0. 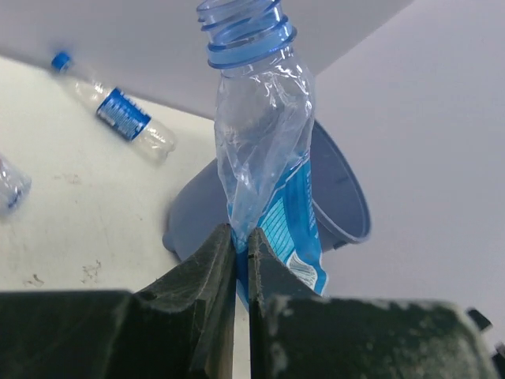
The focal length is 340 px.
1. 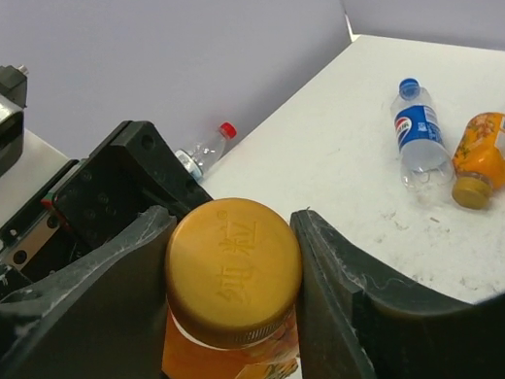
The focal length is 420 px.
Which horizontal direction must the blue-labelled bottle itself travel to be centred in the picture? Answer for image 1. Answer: left
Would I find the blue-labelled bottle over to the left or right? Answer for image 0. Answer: left
